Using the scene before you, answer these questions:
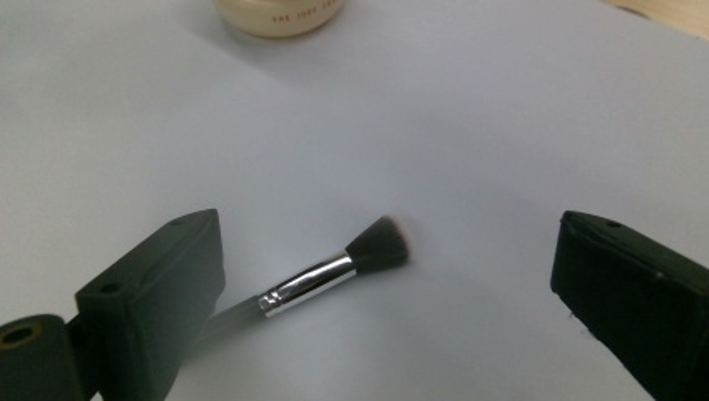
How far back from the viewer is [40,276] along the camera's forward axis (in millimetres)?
185

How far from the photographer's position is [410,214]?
0.195m

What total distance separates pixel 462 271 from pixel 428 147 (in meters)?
0.076

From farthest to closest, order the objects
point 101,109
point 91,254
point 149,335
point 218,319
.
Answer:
1. point 101,109
2. point 91,254
3. point 218,319
4. point 149,335

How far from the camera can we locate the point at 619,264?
7.2 cm

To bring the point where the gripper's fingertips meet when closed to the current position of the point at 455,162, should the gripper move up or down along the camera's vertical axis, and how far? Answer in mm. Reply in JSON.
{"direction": "up", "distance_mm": 28}

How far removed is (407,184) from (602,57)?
0.568ft

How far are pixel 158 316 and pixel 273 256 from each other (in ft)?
0.400

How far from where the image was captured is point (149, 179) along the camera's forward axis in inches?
8.31

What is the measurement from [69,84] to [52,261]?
13.7 cm

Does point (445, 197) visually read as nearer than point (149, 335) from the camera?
No

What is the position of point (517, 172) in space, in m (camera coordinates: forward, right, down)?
(0.205, 0.093, -0.015)

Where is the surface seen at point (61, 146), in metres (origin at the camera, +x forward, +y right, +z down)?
(0.226, -0.184, -0.034)

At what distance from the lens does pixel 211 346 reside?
0.542ft

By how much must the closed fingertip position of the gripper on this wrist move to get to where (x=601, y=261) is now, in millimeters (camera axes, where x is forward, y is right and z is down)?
(-36, 44, 7)

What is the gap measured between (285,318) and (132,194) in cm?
11.7

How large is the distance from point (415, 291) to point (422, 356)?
0.029m

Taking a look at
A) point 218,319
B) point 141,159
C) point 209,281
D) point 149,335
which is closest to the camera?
point 149,335

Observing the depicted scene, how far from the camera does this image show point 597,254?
0.077m

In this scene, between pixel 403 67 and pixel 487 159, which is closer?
pixel 487 159

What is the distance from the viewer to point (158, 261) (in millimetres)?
67

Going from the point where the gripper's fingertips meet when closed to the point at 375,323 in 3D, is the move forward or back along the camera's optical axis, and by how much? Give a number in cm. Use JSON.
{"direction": "forward", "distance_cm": 5.6}

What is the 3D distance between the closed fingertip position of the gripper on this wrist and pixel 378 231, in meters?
0.062

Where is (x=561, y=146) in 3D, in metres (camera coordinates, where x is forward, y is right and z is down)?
(0.213, 0.122, -0.032)

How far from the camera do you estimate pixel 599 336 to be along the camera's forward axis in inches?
3.14

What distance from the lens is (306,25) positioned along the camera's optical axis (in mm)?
260

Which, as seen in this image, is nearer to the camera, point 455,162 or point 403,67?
point 455,162
